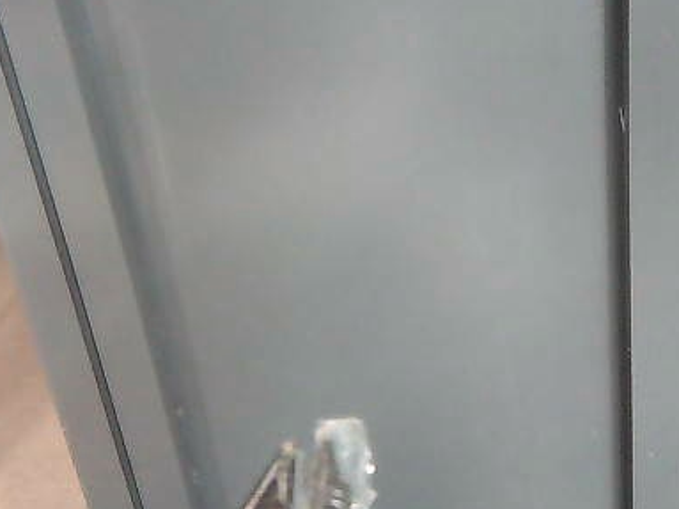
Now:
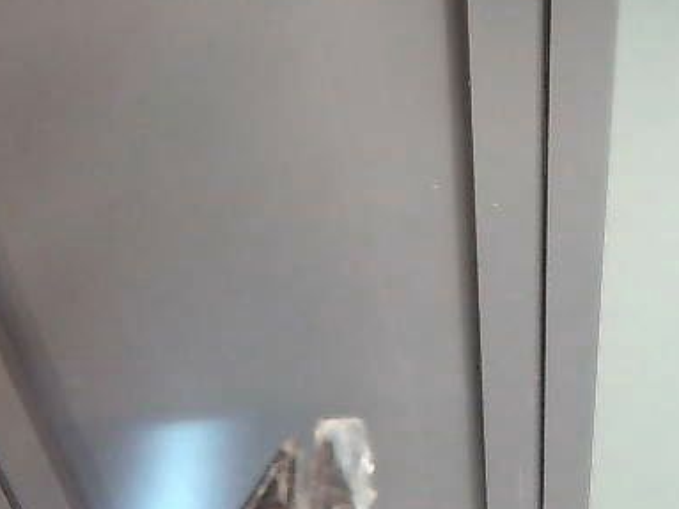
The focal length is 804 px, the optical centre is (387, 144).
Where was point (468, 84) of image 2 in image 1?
[629, 353]
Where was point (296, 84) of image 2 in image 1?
[478, 345]
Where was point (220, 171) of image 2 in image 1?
[406, 412]
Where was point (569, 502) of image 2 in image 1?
out of view
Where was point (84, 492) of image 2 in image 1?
out of view
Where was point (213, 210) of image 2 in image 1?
[397, 443]
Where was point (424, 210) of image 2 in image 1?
[584, 456]
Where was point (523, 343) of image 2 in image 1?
out of view
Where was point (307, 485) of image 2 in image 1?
on the gripper
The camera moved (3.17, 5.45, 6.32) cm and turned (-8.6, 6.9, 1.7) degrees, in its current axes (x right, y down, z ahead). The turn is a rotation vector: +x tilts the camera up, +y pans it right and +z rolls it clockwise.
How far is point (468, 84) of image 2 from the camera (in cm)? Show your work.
Same point in image 1: (629, 353)
Lens distortion: small
Without the rotation = (629, 353) rotated by (8.6, -6.9, -1.7) degrees = (526, 219)
Parallax in y = 219 - 84 = 135 px
Pixels from centre = 219 - 144 = 75 px
Depth = (focal length * move down - pixels from centre * move ahead) / parallax = (804 * 5.45 - 75 * 6.32) / 135 = (4381.8 - 474) / 135 = 3907.8 / 135 = 28.9 cm
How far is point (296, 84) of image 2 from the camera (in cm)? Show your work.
Same point in image 1: (478, 345)
Lens distortion: small
Without the rotation = (478, 345) rotated by (8.6, -6.9, -1.7) degrees = (384, 218)
Parallax in y = 218 - 84 = 134 px
Pixels from centre = 218 - 144 = 74 px
Depth = (focal length * move down - pixels from centre * move ahead) / parallax = (804 * 5.45 - 74 * 6.32) / 134 = (4381.8 - 467.68) / 134 = 3914.12 / 134 = 29.2 cm
